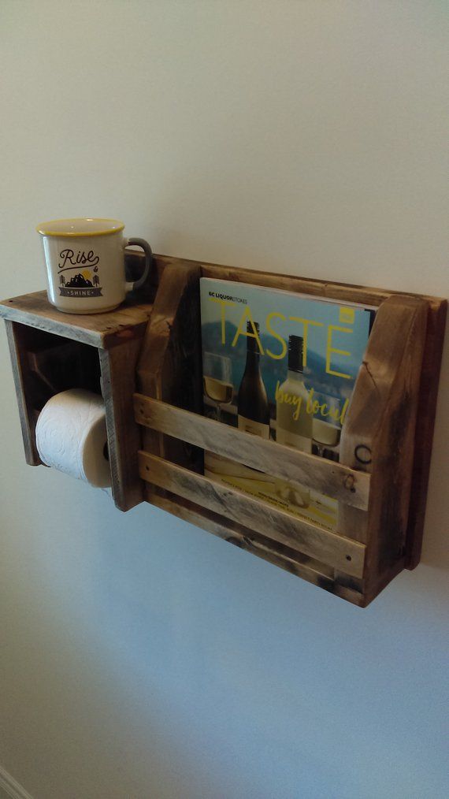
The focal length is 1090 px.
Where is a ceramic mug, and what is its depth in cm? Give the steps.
Pixel: (88, 264)
Edge pixels: (38, 224), (126, 293)
Size in the image = sqrt((126 - 38)**2 + (293 - 224)**2) = 112 px
Actual size ~ 12.0 cm
Depth = focal length * actual size / size in the image = 1090 * 12.0 / 112 = 116.8 cm
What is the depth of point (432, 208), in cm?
101.0
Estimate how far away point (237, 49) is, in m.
1.10
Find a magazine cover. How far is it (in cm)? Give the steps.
Pixel: (280, 380)
Edge pixels: (268, 289), (298, 514)
Size in the image = sqrt((298 - 268)**2 + (514 - 289)**2) = 227 px
Actual size ~ 23.4 cm
Depth = focal length * actual size / size in the image = 1090 * 23.4 / 227 = 112.4 cm
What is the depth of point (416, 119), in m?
1.00
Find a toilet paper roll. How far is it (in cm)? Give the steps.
Pixel: (75, 436)
Edge pixels: (61, 392), (91, 485)
Size in the image = sqrt((91 - 61)**2 + (485 - 392)**2) = 98 px
Actual size ~ 11.0 cm
Depth = focal length * actual size / size in the image = 1090 * 11.0 / 98 = 122.3 cm
